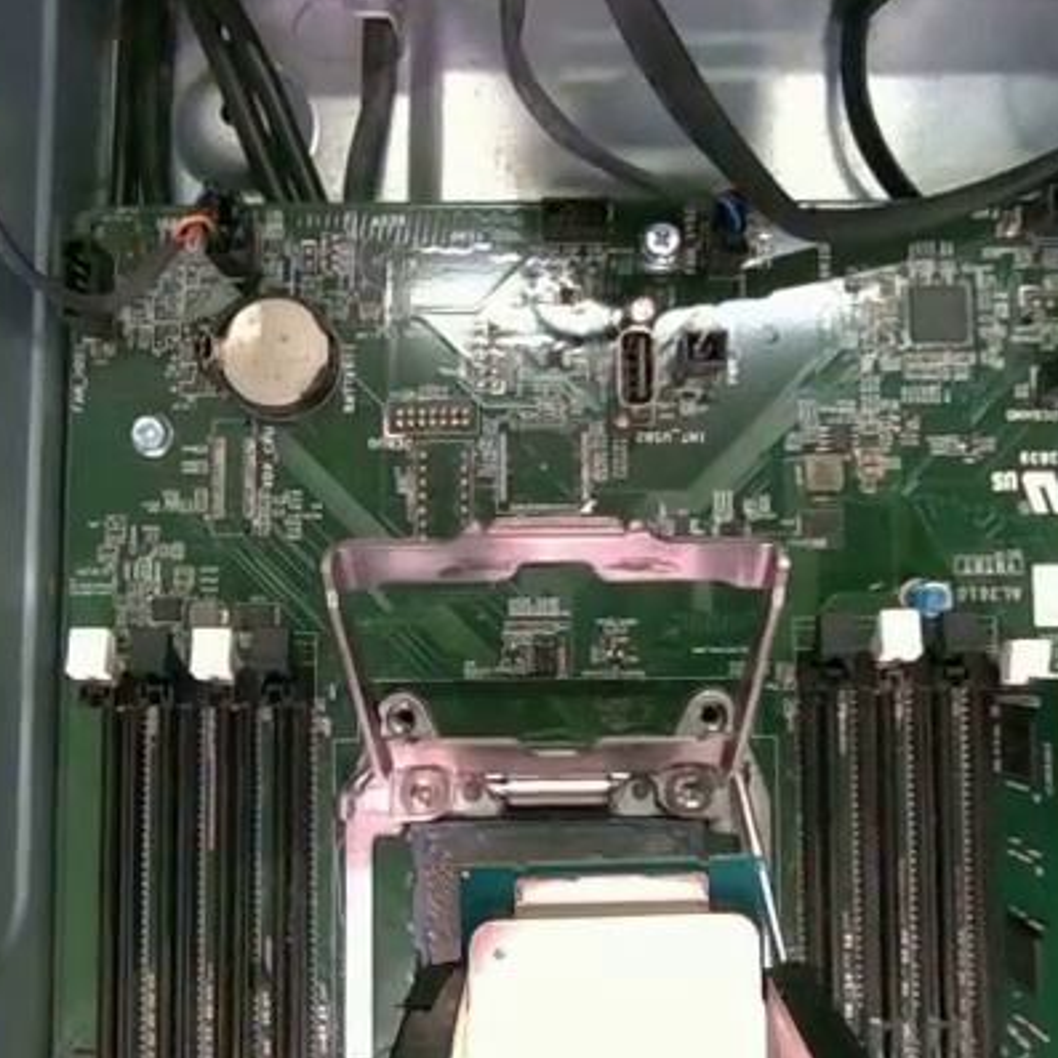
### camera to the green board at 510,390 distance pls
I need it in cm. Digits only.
19.7

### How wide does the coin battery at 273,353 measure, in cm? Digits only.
2.3

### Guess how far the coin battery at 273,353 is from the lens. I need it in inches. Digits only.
7.5

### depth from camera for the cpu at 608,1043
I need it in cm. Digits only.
14.6

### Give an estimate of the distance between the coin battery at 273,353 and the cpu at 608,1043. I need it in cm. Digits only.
12.8

